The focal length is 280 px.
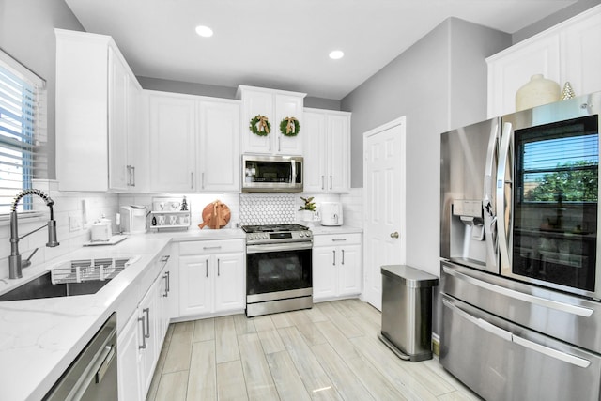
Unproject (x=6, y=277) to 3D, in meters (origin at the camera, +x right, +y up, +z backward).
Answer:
(-1.52, -0.40, -1.42)

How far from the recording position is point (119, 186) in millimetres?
2295

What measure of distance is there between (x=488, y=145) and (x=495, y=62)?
1.06 m

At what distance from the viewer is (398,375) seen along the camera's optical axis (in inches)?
82.3

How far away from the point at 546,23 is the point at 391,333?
2860 mm

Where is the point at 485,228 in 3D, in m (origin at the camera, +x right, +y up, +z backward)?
(1.18, -0.18, -1.76)

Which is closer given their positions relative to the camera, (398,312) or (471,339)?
(471,339)

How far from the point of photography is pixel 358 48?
2.74 metres

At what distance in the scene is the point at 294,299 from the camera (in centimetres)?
320

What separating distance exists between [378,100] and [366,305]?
246cm

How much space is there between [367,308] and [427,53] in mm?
2749

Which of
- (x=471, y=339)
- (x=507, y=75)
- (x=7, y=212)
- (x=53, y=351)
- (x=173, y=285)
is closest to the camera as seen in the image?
(x=53, y=351)

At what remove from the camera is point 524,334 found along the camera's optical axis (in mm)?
1546

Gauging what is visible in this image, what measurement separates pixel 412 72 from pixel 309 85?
1408 millimetres

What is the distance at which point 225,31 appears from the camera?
8.04ft

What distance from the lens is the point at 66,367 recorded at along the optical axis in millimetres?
787

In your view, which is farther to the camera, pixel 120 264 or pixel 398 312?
pixel 398 312

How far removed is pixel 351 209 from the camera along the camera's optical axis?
3859 millimetres

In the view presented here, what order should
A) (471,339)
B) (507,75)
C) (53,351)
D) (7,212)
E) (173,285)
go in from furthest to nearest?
(173,285) > (507,75) > (471,339) > (7,212) > (53,351)

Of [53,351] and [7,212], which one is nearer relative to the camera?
[53,351]

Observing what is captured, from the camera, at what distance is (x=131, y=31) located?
2445 mm

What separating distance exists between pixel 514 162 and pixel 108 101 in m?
2.76

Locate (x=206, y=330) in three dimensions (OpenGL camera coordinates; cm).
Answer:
(-95, -130, -277)
